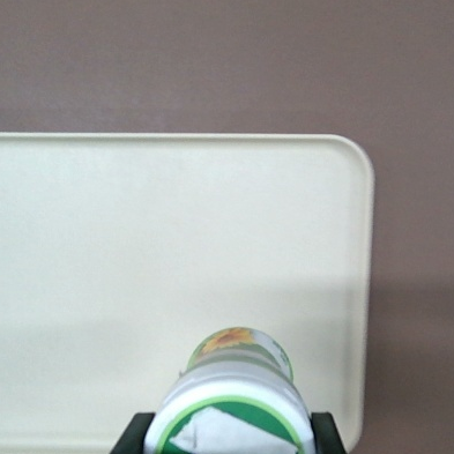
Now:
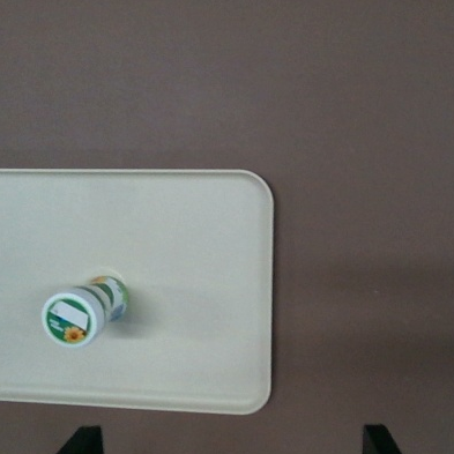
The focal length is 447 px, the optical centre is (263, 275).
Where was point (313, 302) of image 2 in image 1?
[416, 309]
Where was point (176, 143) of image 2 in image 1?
[240, 101]
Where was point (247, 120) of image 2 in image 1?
[337, 71]
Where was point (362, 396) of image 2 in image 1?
out of view
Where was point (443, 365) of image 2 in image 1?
out of view
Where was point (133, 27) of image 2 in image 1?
out of view
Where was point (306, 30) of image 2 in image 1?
out of view
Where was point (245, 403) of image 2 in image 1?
hidden
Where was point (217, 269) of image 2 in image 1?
[292, 269]
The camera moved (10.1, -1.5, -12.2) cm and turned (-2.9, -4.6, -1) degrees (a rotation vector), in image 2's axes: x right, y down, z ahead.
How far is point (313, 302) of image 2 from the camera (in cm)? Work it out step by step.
Same point in image 1: (416, 309)
Lens distortion: small
Corrected for the turn = (416, 309) rotated by (2.9, 4.6, 1) degrees = (456, 290)
Disparity in x = 456 - 313 = 143 px
Pixels from centre = 456 - 263 = 193 px
Depth = (focal length × move right - pixels from centre × move ahead) / disparity = (447 × 10.1 - 193 × (-12.2)) / 143 = (4514.7 - (-2354.6)) / 143 = 6869.3 / 143 = 48.0 cm
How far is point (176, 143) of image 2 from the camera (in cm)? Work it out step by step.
Same point in image 1: (240, 101)
Lens distortion: small
Corrected for the turn = (240, 101) rotated by (2.9, 4.6, 1) degrees = (279, 74)
Disparity in x = 279 - 176 = 103 px
Pixels from centre = 279 - 263 = 16 px
Depth = (focal length × move right - pixels from centre × move ahead) / disparity = (447 × 10.1 - 16 × (-12.2)) / 103 = (4514.7 - (-195.2)) / 103 = 4709.9 / 103 = 45.7 cm
